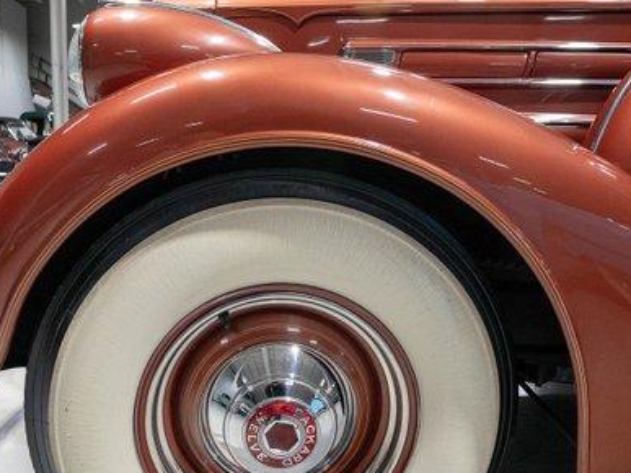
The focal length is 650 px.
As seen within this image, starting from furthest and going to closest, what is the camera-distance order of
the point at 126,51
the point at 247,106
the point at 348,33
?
1. the point at 348,33
2. the point at 126,51
3. the point at 247,106

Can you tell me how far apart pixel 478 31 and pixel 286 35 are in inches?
19.5

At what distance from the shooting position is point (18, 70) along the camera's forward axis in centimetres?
1671

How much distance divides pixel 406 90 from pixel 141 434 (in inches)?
28.4

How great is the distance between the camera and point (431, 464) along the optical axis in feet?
3.58

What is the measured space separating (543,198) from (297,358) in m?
0.47

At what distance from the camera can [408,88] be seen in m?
1.05

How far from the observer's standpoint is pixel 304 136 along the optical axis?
1.01 metres

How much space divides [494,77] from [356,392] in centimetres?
96

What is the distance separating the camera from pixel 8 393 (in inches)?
87.4

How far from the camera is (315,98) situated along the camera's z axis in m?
1.02

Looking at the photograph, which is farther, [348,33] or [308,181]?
[348,33]

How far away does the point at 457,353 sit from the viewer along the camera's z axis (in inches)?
42.2

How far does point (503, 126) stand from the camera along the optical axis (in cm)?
103

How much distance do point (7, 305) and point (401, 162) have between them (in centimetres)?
68

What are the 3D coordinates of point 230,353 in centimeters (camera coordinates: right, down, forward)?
(-14, 20, 108)

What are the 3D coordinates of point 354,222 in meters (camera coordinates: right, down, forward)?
(0.06, -0.02, 1.05)

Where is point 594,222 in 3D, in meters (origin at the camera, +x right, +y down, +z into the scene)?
(0.42, -0.02, 1.01)

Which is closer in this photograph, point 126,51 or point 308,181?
point 308,181

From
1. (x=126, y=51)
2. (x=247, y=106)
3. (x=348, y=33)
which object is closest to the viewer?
(x=247, y=106)

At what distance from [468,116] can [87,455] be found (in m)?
0.83

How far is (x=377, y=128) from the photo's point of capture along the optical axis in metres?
1.01

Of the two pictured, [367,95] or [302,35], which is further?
[302,35]
